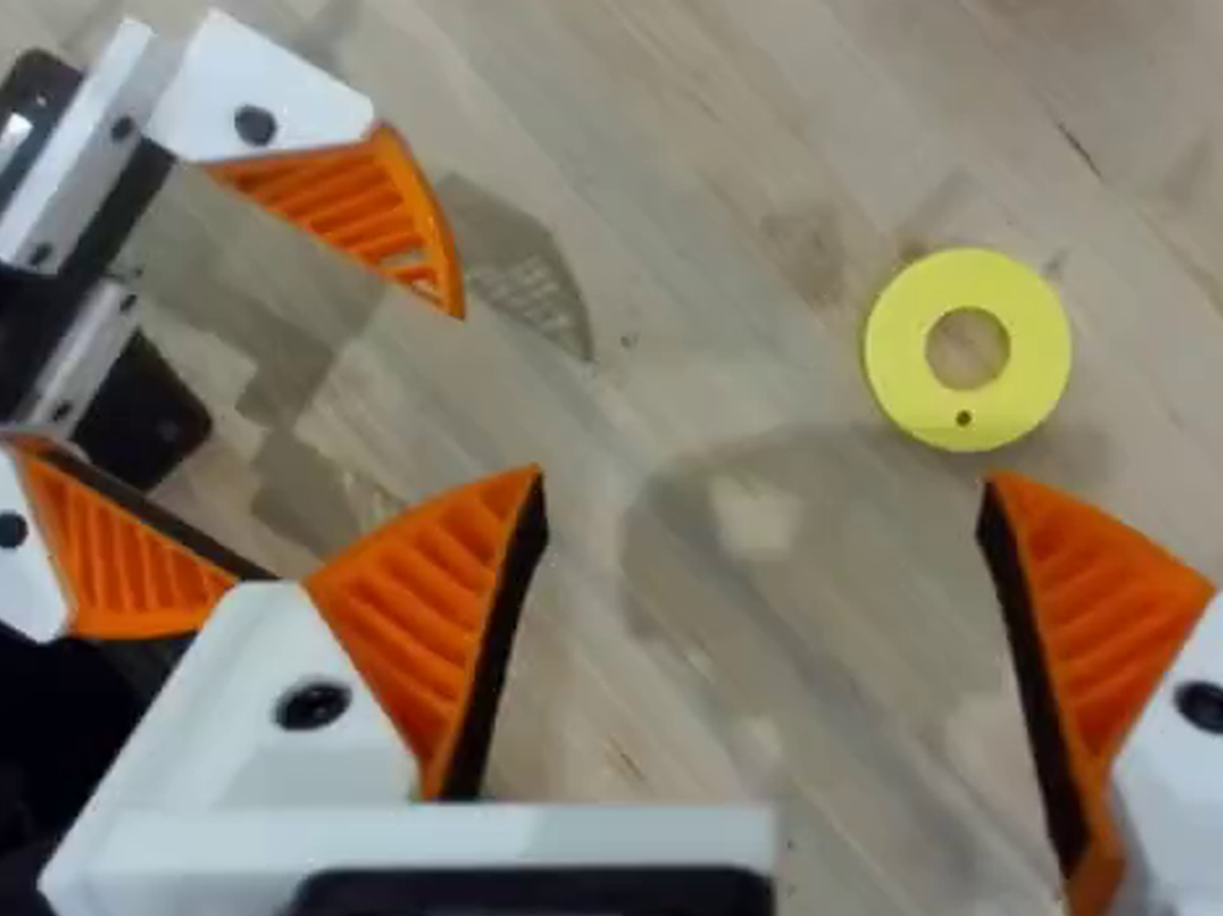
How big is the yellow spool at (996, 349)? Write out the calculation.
Physical span ≈ 8.9 cm
Edge pixels: (864, 349), (1070, 349)
Apparent span = 1070 − 864 = 206 px
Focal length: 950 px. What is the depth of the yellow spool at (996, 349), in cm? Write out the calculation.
Distance from the camera = focal length × physical span ÷ apparent span = 950 × 8.9 ÷ 206 = 41.0 cm
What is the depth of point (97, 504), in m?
0.265
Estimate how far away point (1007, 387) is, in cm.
41.5
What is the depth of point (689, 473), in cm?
43.6
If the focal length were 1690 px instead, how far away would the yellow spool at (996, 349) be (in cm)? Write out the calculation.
Distance from the camera = focal length × physical span ÷ apparent span = 1690 × 8.9 ÷ 206 = 73.0 cm
